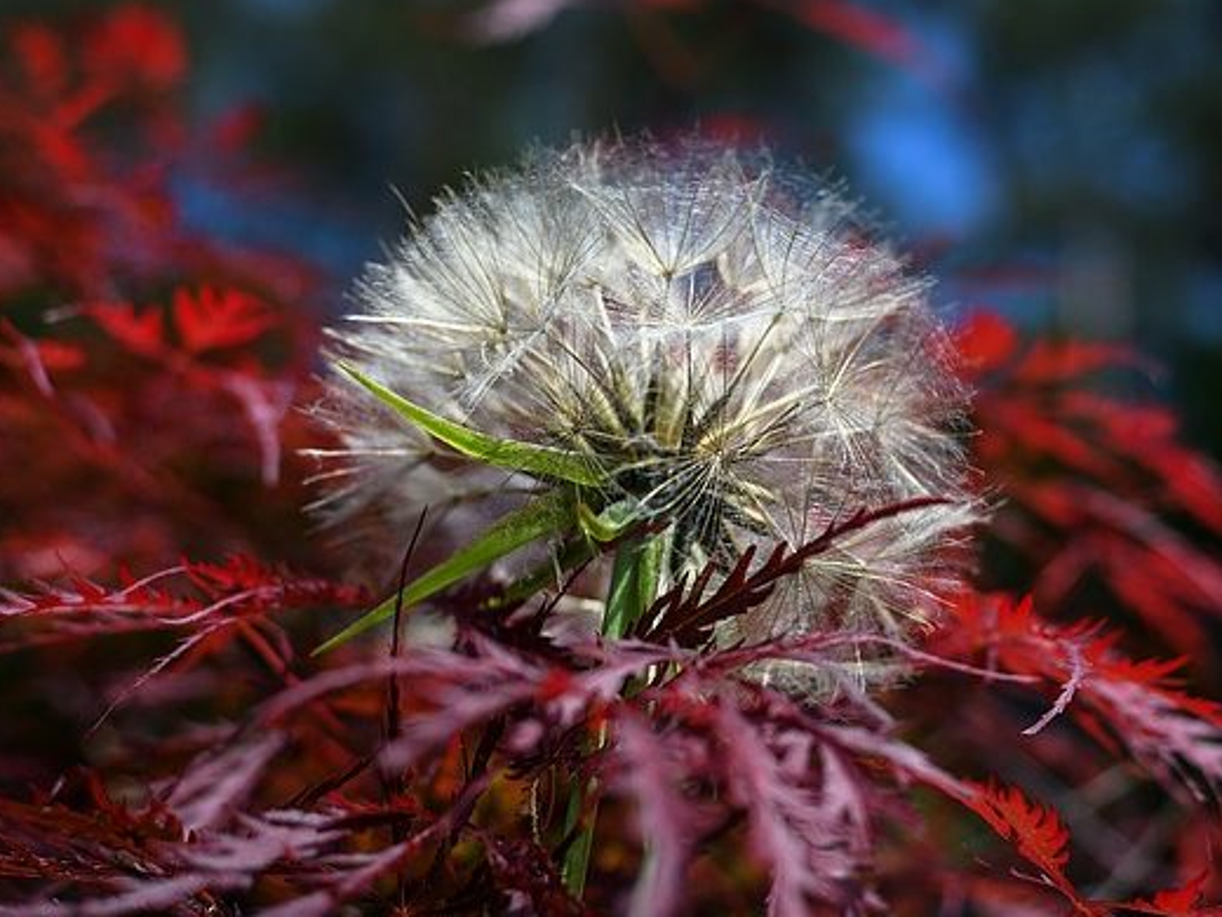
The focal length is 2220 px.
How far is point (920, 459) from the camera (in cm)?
27.2
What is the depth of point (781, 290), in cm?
27.3
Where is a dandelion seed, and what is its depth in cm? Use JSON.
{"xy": [661, 375], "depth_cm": 26.8}
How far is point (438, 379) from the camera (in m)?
0.278
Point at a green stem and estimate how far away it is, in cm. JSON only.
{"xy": [616, 624], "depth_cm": 25.4}
